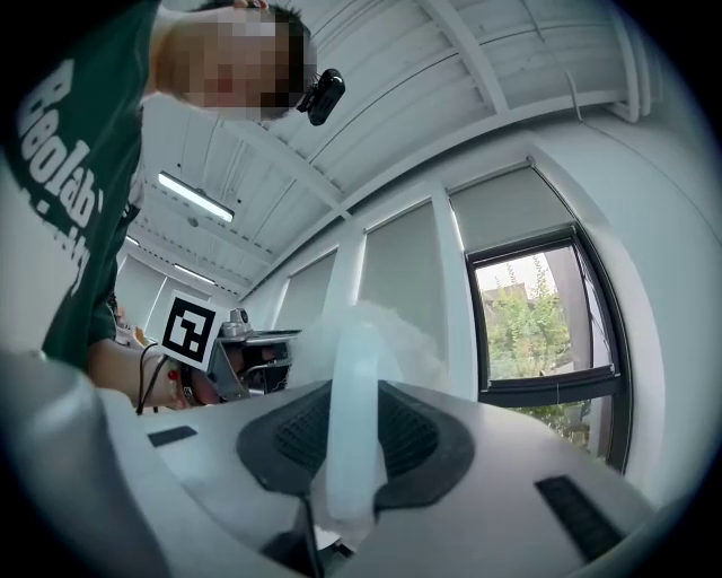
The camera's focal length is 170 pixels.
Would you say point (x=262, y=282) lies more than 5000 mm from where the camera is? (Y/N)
N.
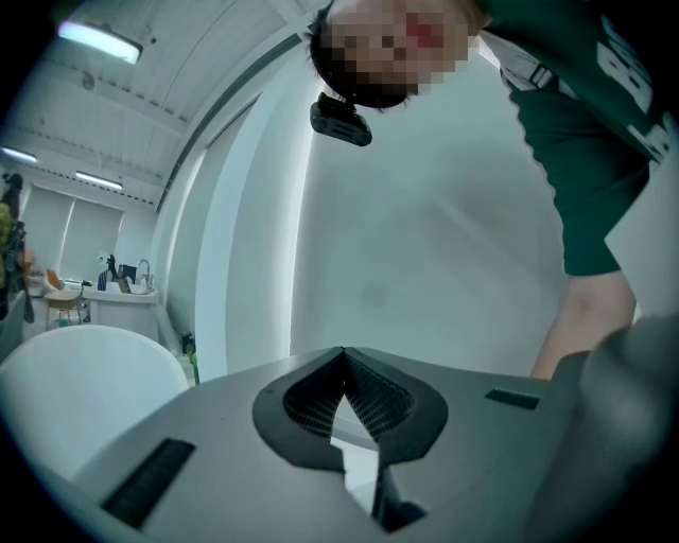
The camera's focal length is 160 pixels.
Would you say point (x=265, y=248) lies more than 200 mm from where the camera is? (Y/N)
Y.
